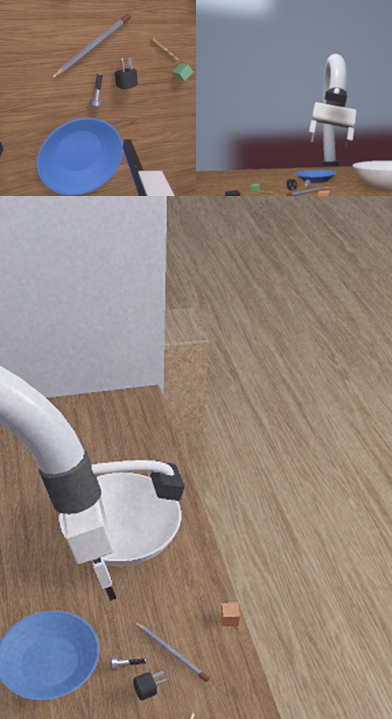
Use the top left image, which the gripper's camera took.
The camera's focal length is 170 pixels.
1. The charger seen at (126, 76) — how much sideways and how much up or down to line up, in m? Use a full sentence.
You point straight at the charger seen at (126, 76) after moving 0.085 m right and 0.010 m up.
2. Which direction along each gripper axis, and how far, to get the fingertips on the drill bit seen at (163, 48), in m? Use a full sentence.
Expressed in the hand's own frame, the displacement to the drill bit seen at (163, 48) is 0.154 m right, 0.037 m up and 0.166 m forward.
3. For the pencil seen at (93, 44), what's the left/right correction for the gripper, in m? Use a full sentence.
To line the gripper up with the pencil seen at (93, 44), it needs to move 0.039 m right.
